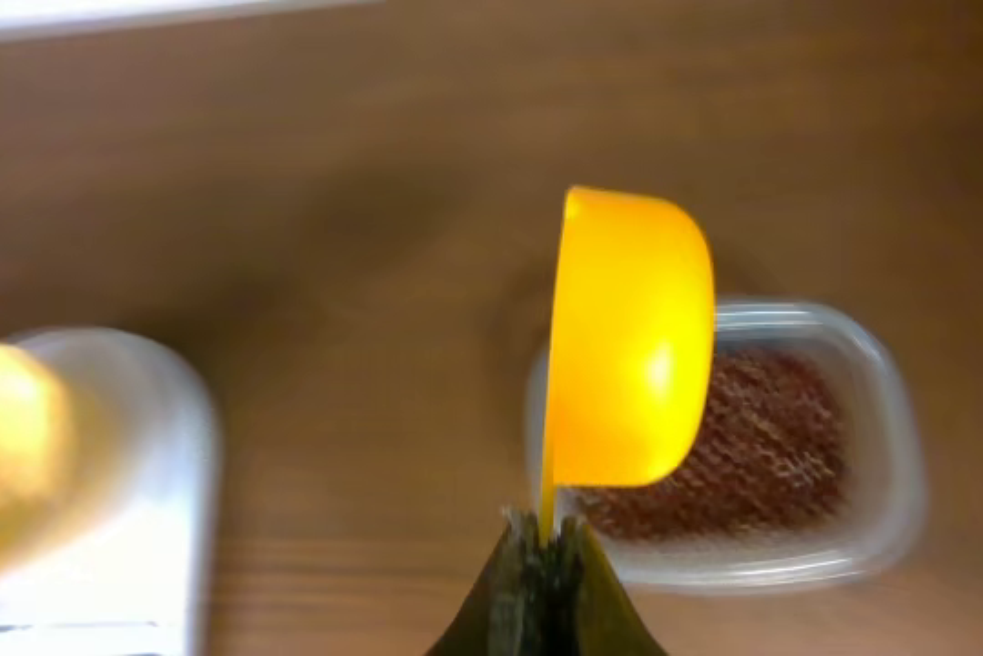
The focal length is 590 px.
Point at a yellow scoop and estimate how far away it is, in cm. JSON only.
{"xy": [630, 343], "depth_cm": 10.1}
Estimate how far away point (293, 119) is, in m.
0.416
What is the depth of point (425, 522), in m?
0.331
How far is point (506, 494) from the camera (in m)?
0.331
